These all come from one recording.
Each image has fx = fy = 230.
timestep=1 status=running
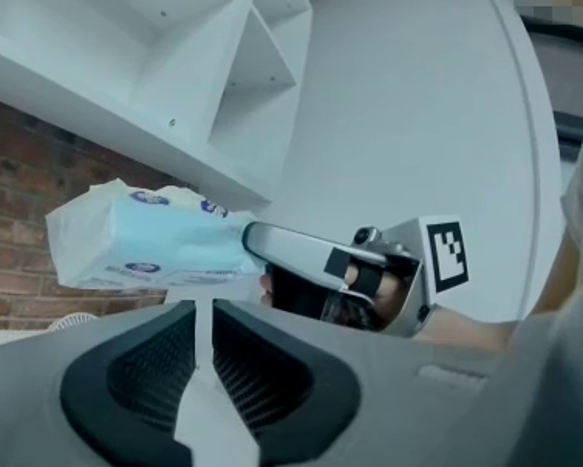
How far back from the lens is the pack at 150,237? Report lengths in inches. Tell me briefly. About 3.6in.
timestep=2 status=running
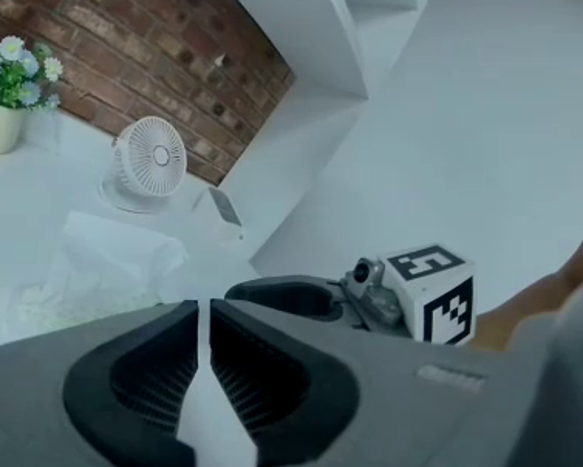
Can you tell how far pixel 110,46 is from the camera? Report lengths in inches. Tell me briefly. Depth: 11.0in.
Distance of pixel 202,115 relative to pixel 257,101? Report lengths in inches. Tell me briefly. They're about 8.0in apart.
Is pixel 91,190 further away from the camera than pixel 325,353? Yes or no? Yes
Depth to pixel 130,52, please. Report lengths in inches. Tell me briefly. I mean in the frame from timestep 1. I'd say 12.5in.
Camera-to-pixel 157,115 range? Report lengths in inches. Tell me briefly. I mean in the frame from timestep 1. That's 12.4in.
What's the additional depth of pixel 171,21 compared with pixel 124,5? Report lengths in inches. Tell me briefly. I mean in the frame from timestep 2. Pixel 171,21 sits 3.6in further back.
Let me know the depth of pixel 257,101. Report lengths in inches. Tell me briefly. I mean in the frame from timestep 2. Estimated at 26.1in.
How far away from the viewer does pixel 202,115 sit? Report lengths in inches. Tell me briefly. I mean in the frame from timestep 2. That's 21.9in.
